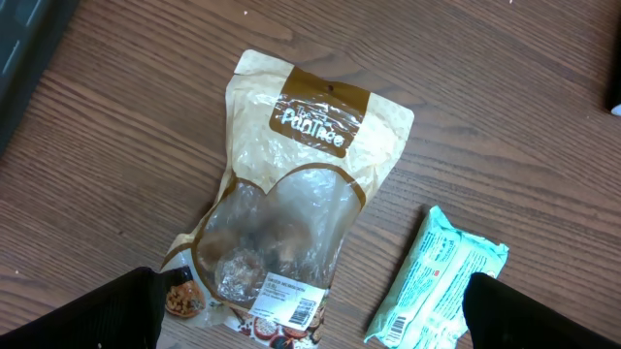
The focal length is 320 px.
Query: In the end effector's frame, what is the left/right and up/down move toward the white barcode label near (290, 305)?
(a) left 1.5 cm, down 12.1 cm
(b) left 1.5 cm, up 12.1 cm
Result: (a)
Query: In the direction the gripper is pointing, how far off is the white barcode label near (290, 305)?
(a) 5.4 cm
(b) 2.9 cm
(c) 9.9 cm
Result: (c)
